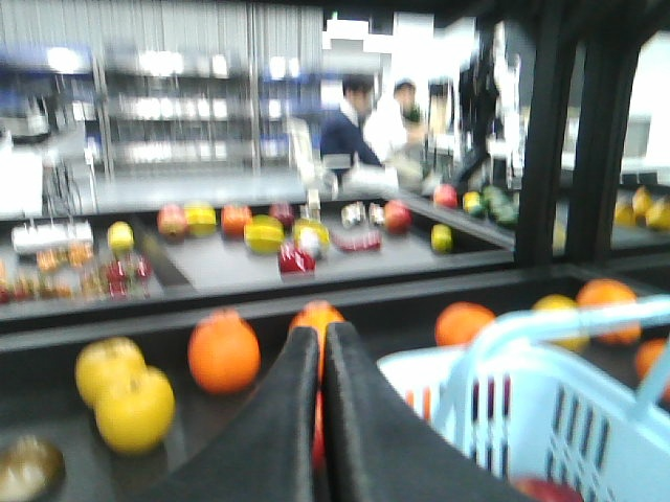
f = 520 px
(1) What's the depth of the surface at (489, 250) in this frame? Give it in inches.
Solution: roughly 46.9 in
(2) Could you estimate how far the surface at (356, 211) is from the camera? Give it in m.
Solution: roughly 1.564 m
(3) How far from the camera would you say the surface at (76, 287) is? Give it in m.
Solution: roughly 1.042 m
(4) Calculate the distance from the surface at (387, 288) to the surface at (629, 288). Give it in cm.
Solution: roughly 41.1 cm
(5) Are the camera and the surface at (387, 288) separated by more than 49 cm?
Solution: yes
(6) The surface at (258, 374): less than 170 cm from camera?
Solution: yes
